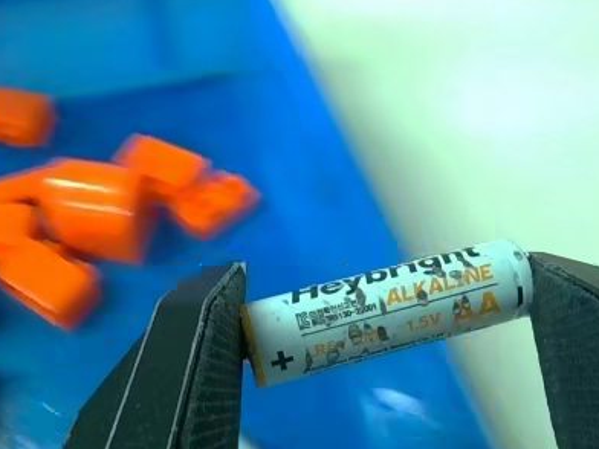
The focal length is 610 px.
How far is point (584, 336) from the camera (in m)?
0.08
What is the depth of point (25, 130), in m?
0.25
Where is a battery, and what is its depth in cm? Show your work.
Location: (390, 307)
Opposite edges: (248, 347), (531, 271)
Size in the image = sqrt((531 - 248)^2 + (347 - 271)^2) = 293 px
Real size: about 4.8 cm
Distance = focal length * real size / size in the image = 610 * 4.8 / 293 = 10.0 cm
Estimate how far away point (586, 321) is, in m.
0.08
